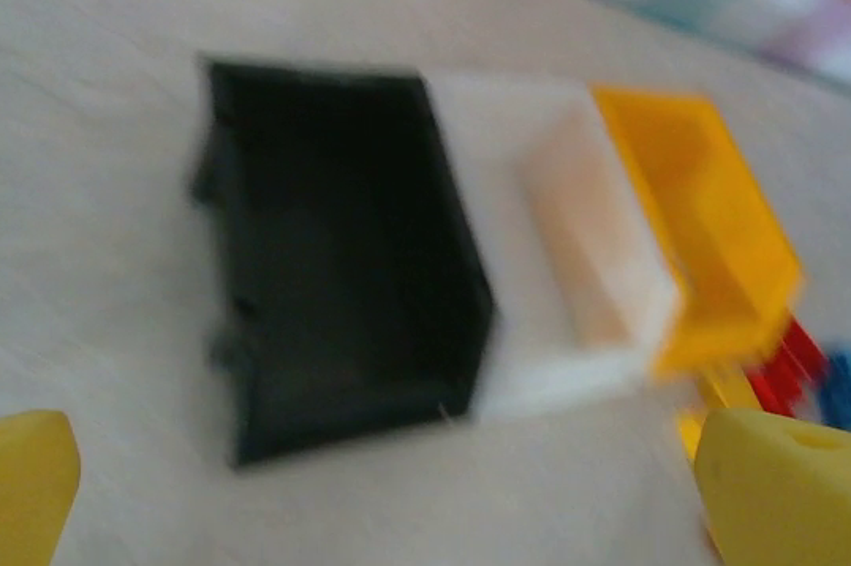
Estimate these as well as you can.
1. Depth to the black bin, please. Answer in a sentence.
The camera depth at the black bin is 13.7 in.
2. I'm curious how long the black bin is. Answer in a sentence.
In the real world, the longest dimension of the black bin is about 6.9 in.
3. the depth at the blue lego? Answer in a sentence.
The depth of the blue lego is 17.5 in.
